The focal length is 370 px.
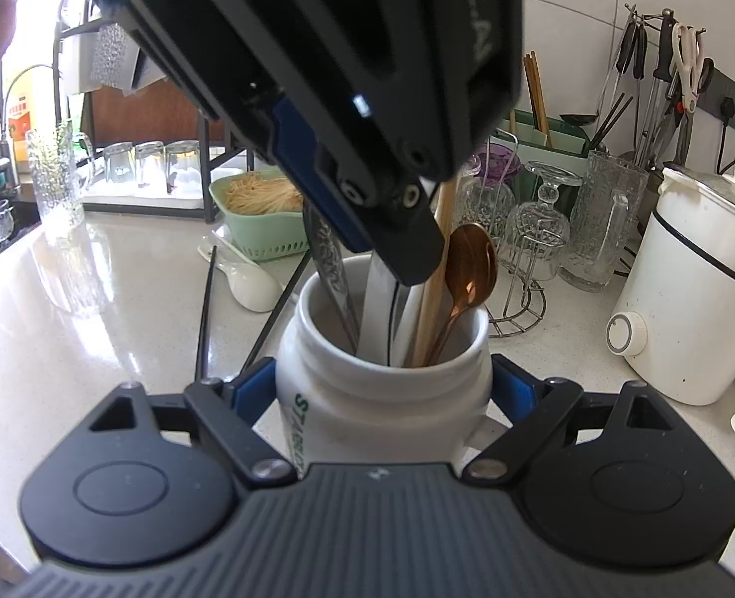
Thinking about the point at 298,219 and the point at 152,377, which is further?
the point at 298,219

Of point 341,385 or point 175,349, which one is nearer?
point 341,385

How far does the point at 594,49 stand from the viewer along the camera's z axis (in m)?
0.371

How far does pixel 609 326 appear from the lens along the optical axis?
0.937 feet

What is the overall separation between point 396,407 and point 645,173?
39.4 centimetres

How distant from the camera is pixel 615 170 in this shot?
30.1 centimetres

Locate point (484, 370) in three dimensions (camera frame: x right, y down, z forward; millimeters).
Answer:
(35, 22, 107)

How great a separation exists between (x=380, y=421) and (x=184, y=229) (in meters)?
0.418

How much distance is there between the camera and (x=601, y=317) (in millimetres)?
341

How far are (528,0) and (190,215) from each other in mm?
560

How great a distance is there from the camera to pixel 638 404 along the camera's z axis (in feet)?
0.236

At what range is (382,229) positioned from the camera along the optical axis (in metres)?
0.081

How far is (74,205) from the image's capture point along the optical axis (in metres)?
0.403

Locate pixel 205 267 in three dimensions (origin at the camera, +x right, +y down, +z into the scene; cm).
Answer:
(-16.8, -3.0, 35.4)

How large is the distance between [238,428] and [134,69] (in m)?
0.505

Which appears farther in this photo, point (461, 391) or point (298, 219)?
point (298, 219)

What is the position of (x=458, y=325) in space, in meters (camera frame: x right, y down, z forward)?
(0.030, 0.009, 0.119)

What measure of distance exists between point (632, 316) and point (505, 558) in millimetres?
306

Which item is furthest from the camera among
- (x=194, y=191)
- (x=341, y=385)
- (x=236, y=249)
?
(x=194, y=191)

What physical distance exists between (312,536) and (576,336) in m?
0.339

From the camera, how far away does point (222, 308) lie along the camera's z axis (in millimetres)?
308

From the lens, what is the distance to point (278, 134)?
8.3cm

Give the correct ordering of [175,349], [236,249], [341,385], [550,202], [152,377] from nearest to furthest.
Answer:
[341,385] → [152,377] → [175,349] → [550,202] → [236,249]
